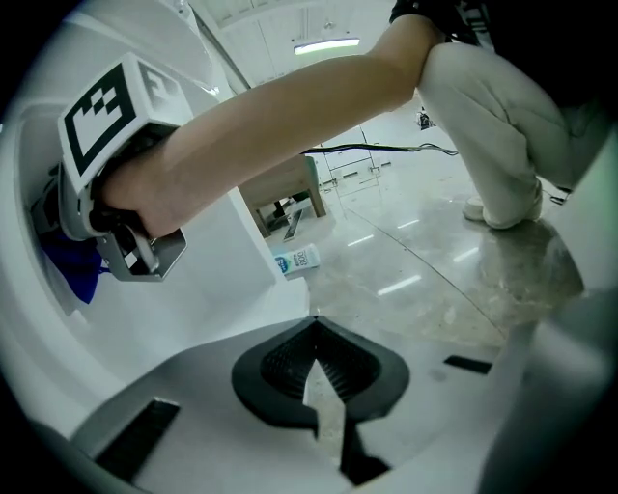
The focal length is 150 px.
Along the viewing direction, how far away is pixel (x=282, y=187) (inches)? 33.3 inches.
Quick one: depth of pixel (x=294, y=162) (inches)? 30.9 inches.
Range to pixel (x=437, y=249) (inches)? 10.6 inches.
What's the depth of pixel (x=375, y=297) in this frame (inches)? 9.6 inches.
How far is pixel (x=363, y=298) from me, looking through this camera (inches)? 9.9 inches.
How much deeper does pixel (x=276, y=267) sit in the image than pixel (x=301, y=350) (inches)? 7.7 inches.
